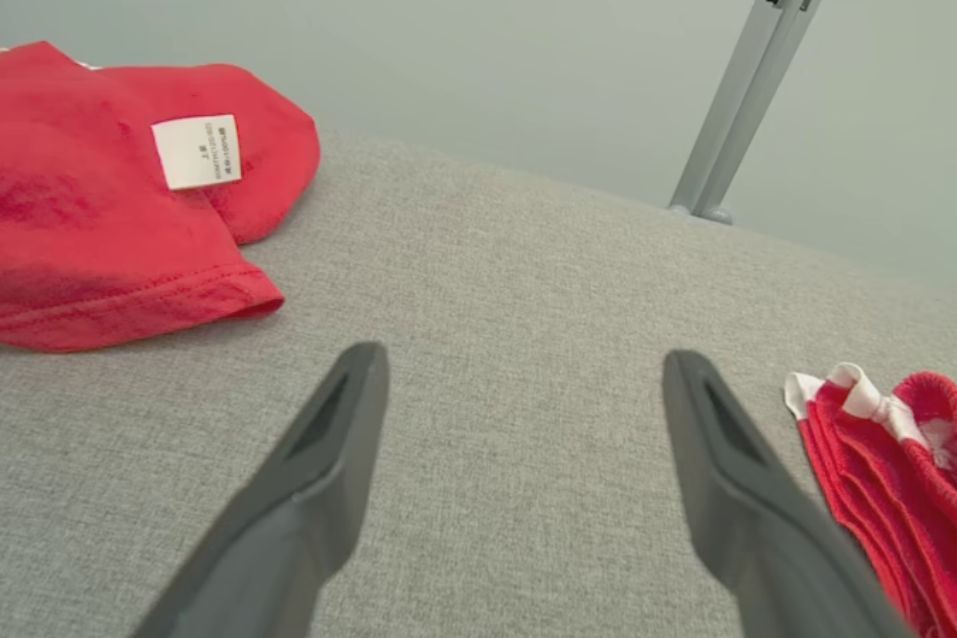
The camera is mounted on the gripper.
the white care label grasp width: 0.03m
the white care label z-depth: 0.26m
